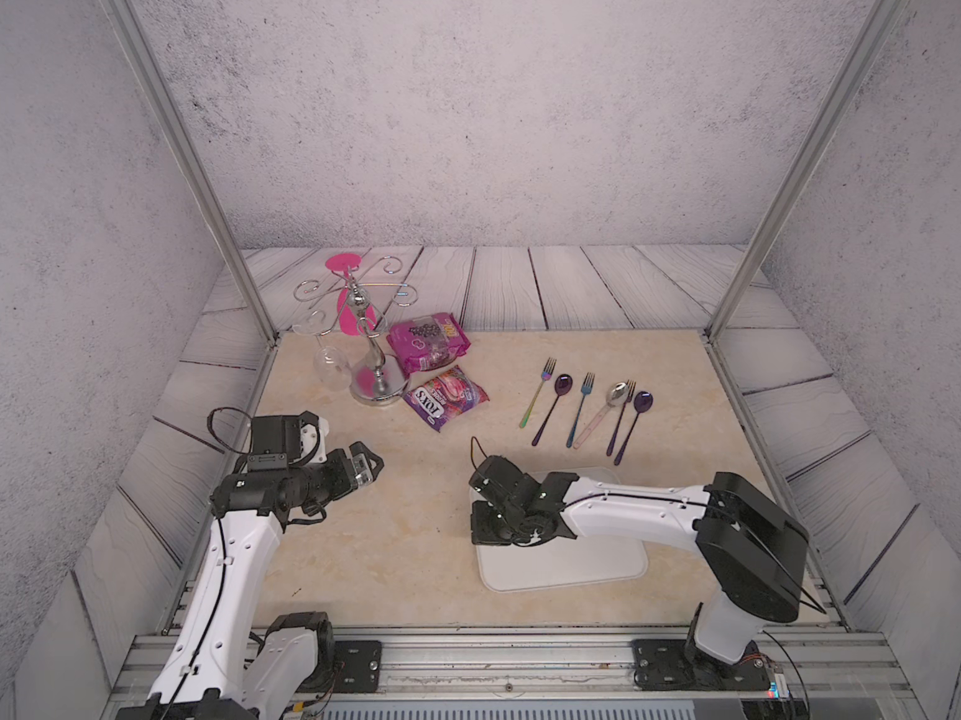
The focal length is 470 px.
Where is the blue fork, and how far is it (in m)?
(588, 382), 1.126 m
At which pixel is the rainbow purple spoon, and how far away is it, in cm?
(562, 386), 110.9 cm
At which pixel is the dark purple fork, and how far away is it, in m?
(630, 385), 1.110 m
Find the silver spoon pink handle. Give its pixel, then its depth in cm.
(616, 395), 108.3 cm
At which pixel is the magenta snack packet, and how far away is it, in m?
(433, 340), 1.133 m
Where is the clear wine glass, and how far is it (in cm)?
(332, 370), 94.5 cm
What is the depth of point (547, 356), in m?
1.178
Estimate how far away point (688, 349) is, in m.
1.219
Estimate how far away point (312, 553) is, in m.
0.872
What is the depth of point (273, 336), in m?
1.258
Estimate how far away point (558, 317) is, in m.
1.242
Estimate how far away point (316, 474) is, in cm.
66.9
